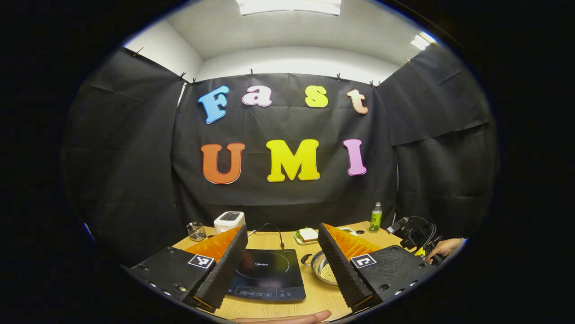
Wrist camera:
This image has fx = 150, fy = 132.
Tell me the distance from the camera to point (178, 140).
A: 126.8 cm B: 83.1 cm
B
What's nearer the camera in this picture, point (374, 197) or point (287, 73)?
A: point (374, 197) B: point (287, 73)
A
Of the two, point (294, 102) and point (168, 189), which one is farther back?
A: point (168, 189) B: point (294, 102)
B
